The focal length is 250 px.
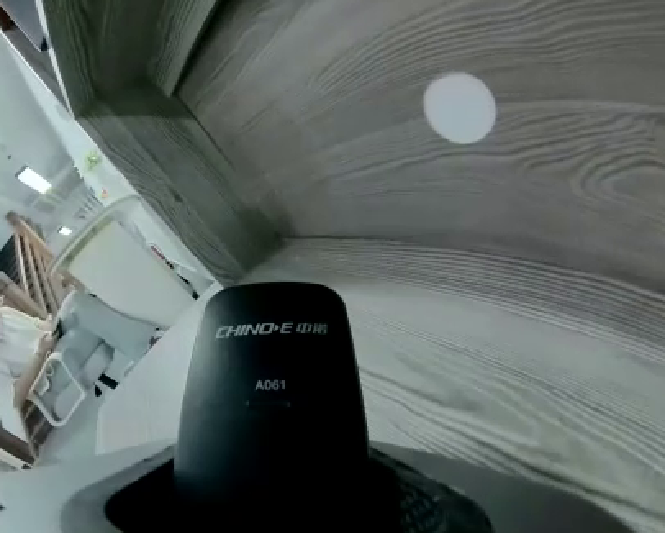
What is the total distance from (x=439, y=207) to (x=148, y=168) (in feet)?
1.13

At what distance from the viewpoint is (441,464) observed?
103mm

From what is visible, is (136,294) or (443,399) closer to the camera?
(443,399)

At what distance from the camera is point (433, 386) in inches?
5.58

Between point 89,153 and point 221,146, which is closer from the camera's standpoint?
point 221,146

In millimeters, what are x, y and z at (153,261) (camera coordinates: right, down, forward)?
(-734, -49, 865)

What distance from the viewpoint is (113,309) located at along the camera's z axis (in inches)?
29.10

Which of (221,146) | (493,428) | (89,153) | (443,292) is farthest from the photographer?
(89,153)

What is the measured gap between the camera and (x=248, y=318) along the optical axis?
0.09 metres

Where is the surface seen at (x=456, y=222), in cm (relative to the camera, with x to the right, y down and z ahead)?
(10.6, -4.0, 21.3)

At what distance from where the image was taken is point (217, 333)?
8.4 centimetres

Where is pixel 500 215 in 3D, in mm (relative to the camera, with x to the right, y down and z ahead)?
(129, -42, 183)

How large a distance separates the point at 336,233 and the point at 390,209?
0.312 ft

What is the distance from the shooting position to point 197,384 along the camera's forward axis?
0.07 m

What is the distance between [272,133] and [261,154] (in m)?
0.04

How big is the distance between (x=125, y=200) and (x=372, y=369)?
46.23 inches

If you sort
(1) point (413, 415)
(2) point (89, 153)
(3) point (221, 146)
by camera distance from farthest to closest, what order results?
1. (2) point (89, 153)
2. (3) point (221, 146)
3. (1) point (413, 415)

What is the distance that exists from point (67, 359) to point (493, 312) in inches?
49.48

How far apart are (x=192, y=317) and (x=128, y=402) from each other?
0.559 feet

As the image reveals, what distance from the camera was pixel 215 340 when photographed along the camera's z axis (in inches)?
3.25

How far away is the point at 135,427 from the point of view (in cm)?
19.9

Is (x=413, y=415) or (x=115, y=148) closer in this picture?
(x=413, y=415)

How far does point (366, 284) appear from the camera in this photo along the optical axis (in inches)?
9.65
